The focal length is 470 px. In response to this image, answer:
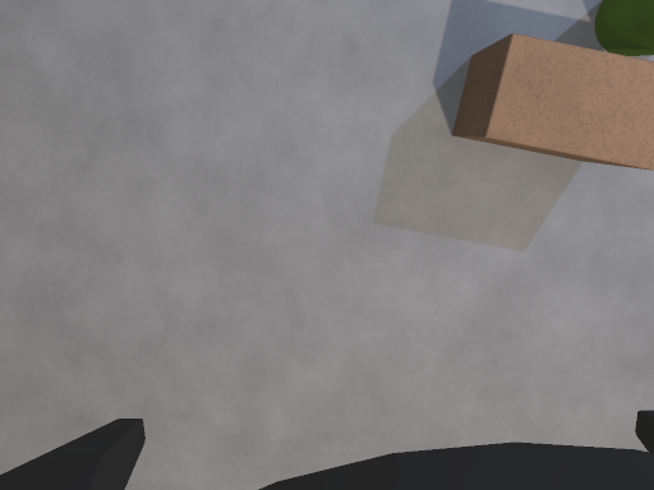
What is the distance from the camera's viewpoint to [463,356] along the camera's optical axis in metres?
0.475

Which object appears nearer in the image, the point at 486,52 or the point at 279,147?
the point at 486,52

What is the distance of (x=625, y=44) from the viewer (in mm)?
369

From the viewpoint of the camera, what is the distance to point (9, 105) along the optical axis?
42.4 centimetres

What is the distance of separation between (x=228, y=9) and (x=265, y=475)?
0.464 metres

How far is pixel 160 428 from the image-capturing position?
1.642 feet

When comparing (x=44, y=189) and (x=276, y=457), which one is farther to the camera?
(x=276, y=457)

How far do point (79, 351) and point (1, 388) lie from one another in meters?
0.097

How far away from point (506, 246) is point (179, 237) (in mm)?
311

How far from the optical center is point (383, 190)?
1.432 ft

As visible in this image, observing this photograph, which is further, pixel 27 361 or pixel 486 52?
pixel 27 361

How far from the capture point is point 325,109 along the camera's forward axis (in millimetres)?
420

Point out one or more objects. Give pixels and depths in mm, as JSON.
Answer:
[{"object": "box", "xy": [560, 101], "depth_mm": 321}]

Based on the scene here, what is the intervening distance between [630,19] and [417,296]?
0.278 meters

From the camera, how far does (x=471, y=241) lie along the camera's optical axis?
1.465 feet

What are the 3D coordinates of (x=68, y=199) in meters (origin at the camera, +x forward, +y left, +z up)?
(0.444, 0.243, 0.043)

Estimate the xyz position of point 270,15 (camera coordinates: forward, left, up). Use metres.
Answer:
(0.403, 0.049, 0.196)

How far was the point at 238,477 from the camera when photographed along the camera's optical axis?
0.513 m
